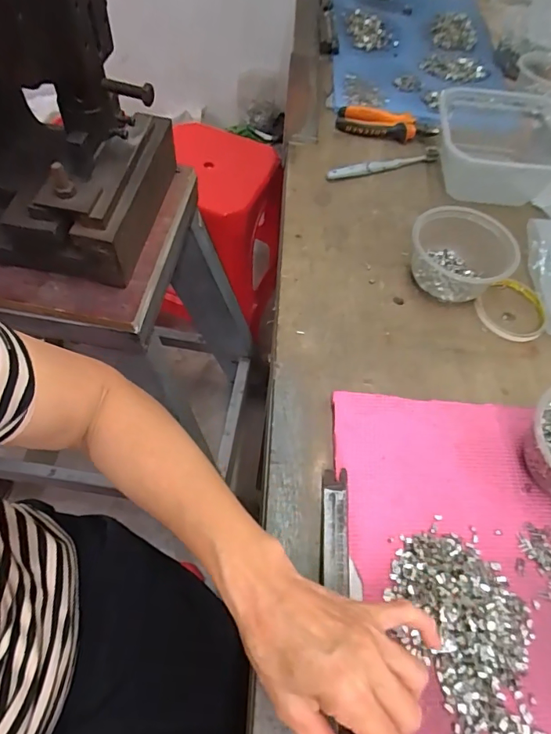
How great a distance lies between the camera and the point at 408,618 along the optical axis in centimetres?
30.1

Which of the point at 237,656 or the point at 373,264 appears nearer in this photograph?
the point at 237,656

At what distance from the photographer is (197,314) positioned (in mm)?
965

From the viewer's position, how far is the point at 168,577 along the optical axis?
1.735ft

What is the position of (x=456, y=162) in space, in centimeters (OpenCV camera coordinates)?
(22.2, -25.1, 55.8)

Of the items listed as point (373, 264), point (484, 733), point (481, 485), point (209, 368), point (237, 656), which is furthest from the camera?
point (209, 368)

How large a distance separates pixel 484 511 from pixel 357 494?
11.1 centimetres

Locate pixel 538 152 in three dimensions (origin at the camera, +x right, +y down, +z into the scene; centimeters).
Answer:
(37.0, -30.2, 63.9)

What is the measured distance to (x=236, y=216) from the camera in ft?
3.118

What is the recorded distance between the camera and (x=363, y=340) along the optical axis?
1.603ft

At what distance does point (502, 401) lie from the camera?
458 mm

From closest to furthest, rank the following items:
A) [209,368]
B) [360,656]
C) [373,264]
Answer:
[360,656] < [373,264] < [209,368]

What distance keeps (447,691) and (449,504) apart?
0.443ft

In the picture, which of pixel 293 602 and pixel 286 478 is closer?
pixel 293 602

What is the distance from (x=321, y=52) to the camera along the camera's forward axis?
787mm

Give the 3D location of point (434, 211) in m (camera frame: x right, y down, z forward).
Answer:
(0.182, -0.178, 0.519)

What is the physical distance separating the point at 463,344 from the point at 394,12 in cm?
73.4

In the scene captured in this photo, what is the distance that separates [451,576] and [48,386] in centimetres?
33.1

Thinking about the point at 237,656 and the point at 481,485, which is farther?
the point at 237,656

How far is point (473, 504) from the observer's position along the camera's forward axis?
39.5 cm

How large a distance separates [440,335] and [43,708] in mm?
501

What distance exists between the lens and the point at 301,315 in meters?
0.502

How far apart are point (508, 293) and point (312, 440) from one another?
1.024ft
